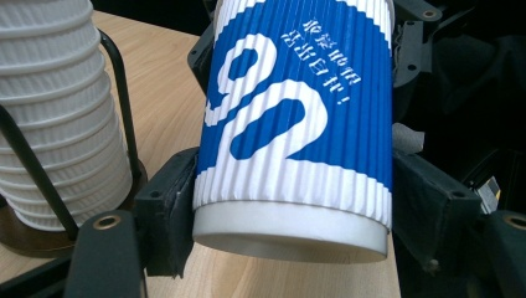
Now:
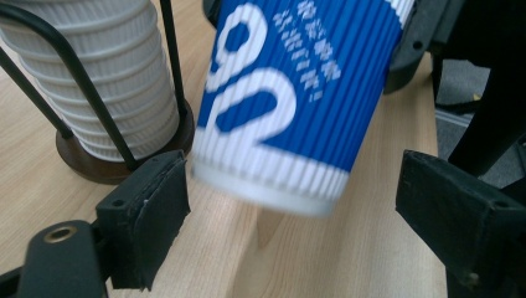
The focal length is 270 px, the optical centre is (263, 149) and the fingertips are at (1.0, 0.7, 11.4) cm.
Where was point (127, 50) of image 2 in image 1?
[73, 119]
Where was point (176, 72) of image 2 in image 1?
[130, 134]
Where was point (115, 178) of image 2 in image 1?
[51, 250]
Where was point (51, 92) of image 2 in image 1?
out of view
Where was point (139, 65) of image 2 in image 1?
[87, 132]
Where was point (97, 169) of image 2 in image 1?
[31, 241]
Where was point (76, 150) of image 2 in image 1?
[9, 221]
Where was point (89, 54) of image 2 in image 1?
[33, 122]
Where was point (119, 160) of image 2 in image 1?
[59, 229]
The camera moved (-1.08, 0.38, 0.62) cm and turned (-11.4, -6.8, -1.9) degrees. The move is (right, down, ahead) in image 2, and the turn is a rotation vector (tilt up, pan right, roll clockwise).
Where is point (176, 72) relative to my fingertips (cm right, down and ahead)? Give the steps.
Same point in image 1: (130, 134)
Lens distortion: small, but there's too little parallax to triangulate reliably
Depth ≈ 20.2 cm
Right of the camera = (x − centre x) × depth ÷ focal length = (176 − 263) × 20.2 ÷ 270 = -6.5 cm
Down from the camera = (y − centre y) × depth ÷ focal length = (72 − 149) × 20.2 ÷ 270 = -5.8 cm
From the fingertips = (right, down, depth) − fingertips = (-6.5, -5.8, 20.2) − (1.0, 0.7, 11.4) = (-7.5, -6.5, 8.8) cm
Would closing now pinch that exact spot? no
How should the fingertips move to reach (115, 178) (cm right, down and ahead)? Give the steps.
Same point in image 1: (51, 250)
Lens distortion: small
Without the rotation = (51, 250) rotated by (11.4, 6.8, 1.9) degrees = (105, 181)
Shift in x = 105 − 115 = -10 px
Pixels from centre = 105 − 263 = -158 px
Depth = (focal length × move right − pixels from centre × move ahead) ÷ shift = (270 × (-1.08) − (-158) × 0.62) ÷ (-10) = (-291.6 − (-97.96)) ÷ (-10) = -193.64 ÷ (-10) = 19.4 cm
Right of the camera = (x − centre x) × depth ÷ focal length = (115 − 263) × 19.4 ÷ 270 = -10.6 cm
Down from the camera = (y − centre y) × depth ÷ focal length = (178 − 149) × 19.4 ÷ 270 = 2.1 cm
From the fingertips = (right, down, depth) − fingertips = (-10.6, 2.1, 19.4) − (1.0, 0.7, 11.4) = (-11.6, 1.4, 8.0) cm
Would closing now pinch that exact spot? no
